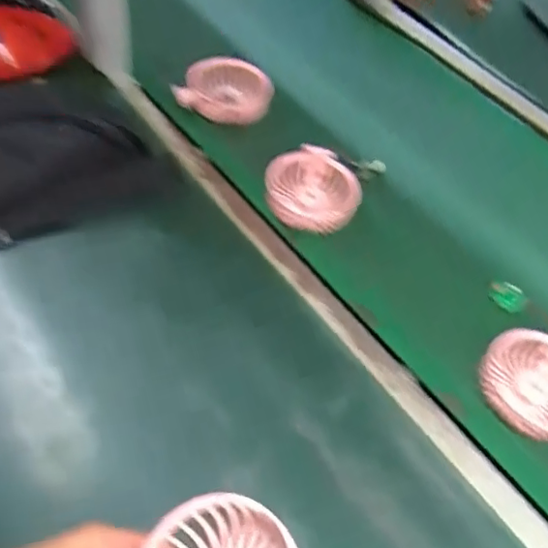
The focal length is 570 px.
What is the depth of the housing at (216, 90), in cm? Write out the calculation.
Edge pixels: (171, 90), (274, 90)
True span ≈ 12.2 cm
Apparent span = 274 - 171 = 103 px
Depth = focal length · true span / apparent span = 570 · 12.2 / 103 = 67.5 cm
